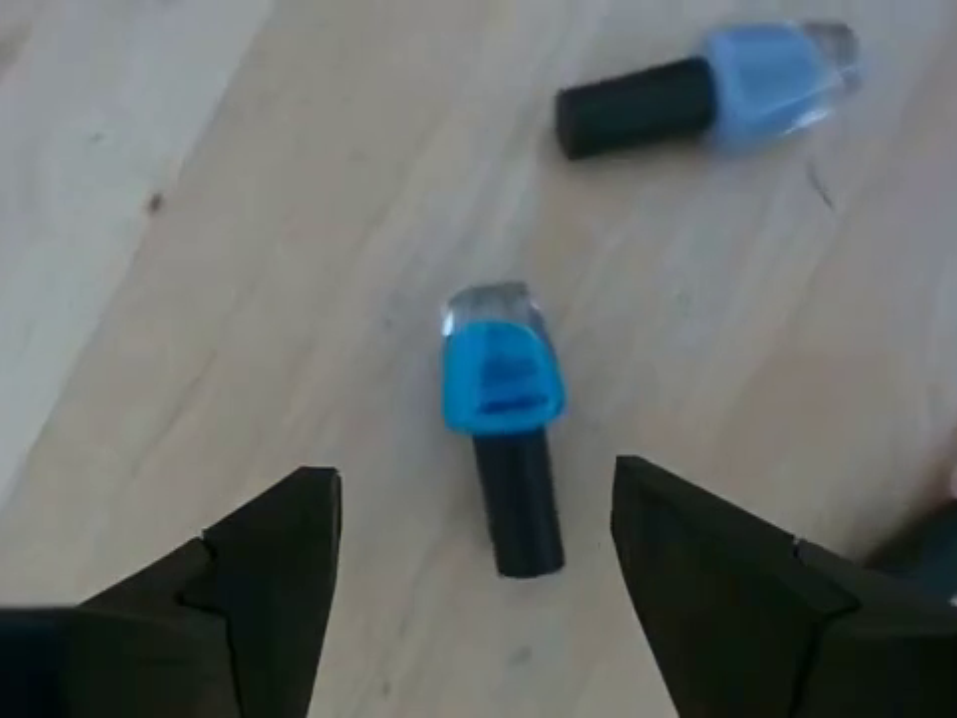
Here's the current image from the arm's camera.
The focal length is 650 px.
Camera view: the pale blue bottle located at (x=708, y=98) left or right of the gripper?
Right, that's it.
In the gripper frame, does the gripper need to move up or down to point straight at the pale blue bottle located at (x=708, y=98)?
It's up in the gripper's frame.
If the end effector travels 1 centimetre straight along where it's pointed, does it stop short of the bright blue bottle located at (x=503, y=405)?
Yes
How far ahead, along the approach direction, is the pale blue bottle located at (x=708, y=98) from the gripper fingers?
0.053 metres from the fingertips.
